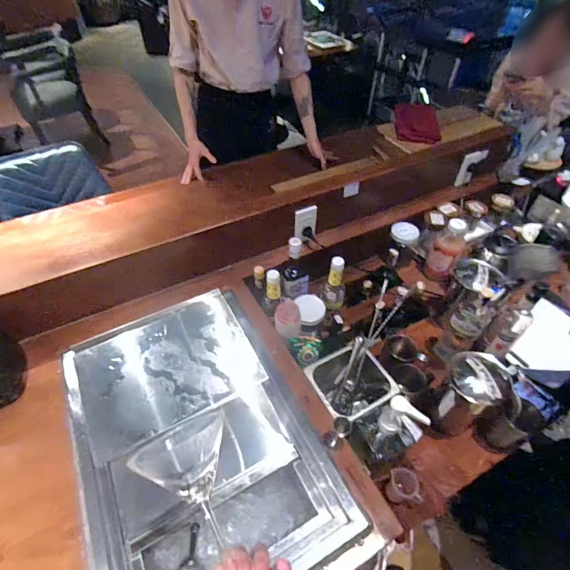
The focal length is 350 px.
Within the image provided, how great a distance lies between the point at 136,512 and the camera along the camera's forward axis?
652mm

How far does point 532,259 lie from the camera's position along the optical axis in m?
0.664

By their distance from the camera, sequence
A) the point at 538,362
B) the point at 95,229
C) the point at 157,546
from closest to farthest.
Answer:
the point at 157,546 → the point at 95,229 → the point at 538,362

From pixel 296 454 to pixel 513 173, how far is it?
3.984 feet

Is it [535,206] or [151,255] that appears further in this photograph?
[535,206]

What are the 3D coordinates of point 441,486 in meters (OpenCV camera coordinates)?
(0.349, 0.448, 0.789)

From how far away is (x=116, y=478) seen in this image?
667 millimetres

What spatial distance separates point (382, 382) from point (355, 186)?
57.3cm

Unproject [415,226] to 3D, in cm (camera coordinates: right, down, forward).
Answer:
(41.5, -18.6, 113.0)

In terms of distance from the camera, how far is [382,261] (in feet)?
3.814

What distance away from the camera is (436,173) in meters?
1.246

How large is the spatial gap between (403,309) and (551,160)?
0.844 meters

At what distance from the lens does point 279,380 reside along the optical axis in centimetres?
79.1

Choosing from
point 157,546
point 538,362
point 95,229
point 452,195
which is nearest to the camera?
point 157,546

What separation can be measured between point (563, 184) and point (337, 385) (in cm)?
108.9

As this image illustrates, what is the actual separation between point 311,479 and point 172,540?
1.021 feet

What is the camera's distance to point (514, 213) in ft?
4.231

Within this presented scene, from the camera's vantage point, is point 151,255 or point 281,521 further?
point 151,255

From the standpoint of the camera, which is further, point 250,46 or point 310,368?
point 250,46

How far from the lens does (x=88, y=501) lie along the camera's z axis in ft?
2.090

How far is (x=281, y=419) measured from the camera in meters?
0.753

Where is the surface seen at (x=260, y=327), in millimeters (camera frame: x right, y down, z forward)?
(-62, 106, 880)

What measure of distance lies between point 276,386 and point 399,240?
65.0cm
